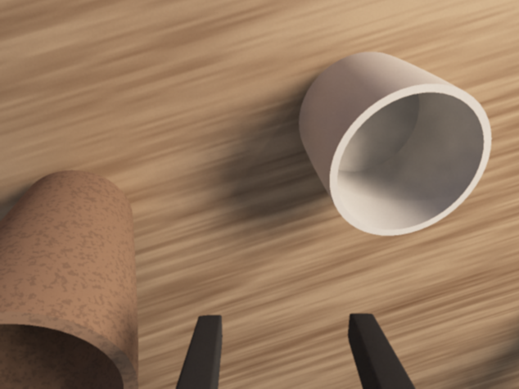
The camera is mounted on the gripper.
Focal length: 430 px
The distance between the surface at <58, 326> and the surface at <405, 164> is 6.9 in.
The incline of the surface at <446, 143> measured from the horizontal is 89°.
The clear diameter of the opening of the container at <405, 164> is 2.5 in.
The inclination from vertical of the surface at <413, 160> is 2°.
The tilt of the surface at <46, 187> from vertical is 6°.
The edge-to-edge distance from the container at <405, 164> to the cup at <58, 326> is 3.5 in.
